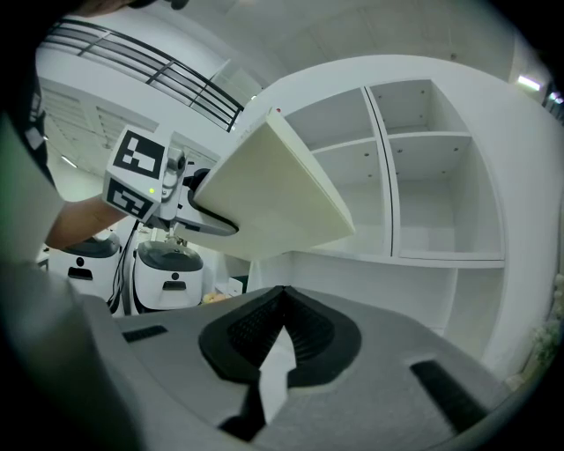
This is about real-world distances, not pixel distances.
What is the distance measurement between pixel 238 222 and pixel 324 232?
0.481 ft

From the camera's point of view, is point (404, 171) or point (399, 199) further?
point (399, 199)

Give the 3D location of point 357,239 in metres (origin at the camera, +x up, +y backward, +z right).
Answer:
(-0.071, -0.484, 0.287)

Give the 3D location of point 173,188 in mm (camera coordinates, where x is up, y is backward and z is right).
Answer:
(43, -140, -144)

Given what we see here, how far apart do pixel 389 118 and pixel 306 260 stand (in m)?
0.776

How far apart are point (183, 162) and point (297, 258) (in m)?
0.583

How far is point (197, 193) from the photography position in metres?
0.159

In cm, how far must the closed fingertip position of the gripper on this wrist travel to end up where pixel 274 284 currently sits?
49.5

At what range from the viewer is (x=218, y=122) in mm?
1884

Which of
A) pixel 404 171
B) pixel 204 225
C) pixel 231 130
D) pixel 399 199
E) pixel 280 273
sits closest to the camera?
pixel 204 225

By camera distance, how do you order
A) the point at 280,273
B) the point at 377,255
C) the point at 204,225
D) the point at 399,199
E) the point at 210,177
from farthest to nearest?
the point at 280,273, the point at 399,199, the point at 377,255, the point at 204,225, the point at 210,177

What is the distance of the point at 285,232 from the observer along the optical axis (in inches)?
9.00

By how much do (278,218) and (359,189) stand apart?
0.480 meters

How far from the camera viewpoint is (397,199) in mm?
241

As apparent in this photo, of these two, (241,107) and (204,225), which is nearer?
(204,225)

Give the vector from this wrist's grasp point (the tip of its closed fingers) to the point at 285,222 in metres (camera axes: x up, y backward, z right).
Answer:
(0.051, -0.096, 0.008)

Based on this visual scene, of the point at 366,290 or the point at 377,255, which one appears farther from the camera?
the point at 366,290

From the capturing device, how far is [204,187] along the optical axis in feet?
0.480

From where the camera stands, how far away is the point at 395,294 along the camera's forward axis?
1.150 ft

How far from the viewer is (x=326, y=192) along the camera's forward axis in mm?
156

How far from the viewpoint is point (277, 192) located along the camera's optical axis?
0.494ft

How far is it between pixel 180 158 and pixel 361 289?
0.615 m

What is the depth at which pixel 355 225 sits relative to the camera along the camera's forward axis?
0.500 metres

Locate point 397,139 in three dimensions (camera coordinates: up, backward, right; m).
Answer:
(0.218, -0.257, 0.302)

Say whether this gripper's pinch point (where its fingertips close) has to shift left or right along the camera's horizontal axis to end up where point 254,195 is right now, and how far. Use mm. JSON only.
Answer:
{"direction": "left", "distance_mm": 29}

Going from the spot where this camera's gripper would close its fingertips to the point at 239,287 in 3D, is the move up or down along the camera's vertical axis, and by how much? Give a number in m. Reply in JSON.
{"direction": "down", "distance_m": 0.210}

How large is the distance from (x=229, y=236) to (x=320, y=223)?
0.168 meters
